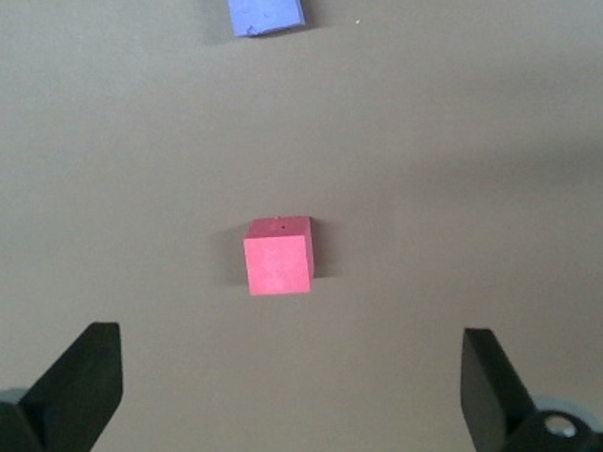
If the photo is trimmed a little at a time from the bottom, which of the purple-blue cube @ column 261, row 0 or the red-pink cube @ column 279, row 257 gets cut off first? the red-pink cube
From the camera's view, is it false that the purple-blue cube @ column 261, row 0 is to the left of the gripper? no
